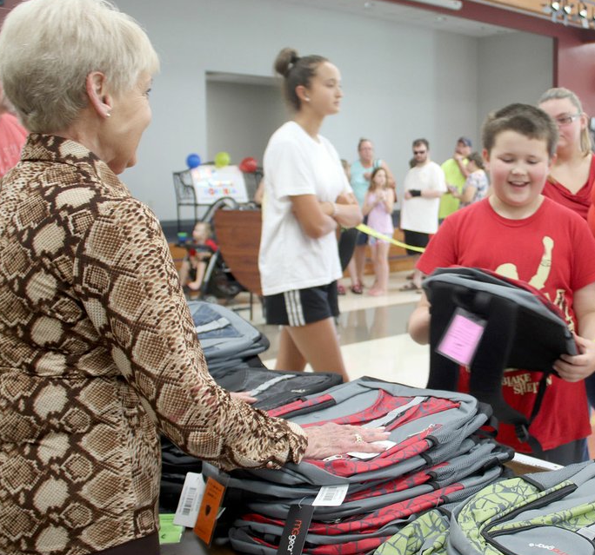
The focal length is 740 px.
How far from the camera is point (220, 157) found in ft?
30.9

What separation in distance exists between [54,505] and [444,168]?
8345 millimetres

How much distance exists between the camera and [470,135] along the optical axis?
48.8ft

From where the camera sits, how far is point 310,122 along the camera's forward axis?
267 centimetres

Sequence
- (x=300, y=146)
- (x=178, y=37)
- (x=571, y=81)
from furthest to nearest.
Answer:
(x=571, y=81), (x=178, y=37), (x=300, y=146)

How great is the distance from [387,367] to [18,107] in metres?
3.84

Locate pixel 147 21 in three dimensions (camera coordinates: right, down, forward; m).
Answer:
(-2.01, -3.44, 9.81)

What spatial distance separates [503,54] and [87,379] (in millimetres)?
14937

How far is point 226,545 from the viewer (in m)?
1.22

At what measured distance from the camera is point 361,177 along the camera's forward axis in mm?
8775

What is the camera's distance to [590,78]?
1244 centimetres

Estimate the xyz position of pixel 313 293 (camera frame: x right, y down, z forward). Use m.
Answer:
(0.06, 0.06, 2.62)

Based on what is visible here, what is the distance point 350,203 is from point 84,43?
1.89m

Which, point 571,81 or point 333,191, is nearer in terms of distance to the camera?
point 333,191

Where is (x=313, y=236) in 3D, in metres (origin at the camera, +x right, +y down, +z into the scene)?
(0.06, -0.14, 2.61)

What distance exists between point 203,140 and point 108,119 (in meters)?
9.70

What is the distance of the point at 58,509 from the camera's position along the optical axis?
0.97 meters

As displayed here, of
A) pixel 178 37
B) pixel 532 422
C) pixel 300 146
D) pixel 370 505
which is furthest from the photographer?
pixel 178 37

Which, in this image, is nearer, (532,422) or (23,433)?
(23,433)

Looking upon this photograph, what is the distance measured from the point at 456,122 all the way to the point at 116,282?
47.0 feet

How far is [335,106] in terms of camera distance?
8.92ft

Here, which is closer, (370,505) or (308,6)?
(370,505)

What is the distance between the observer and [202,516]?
1.25m
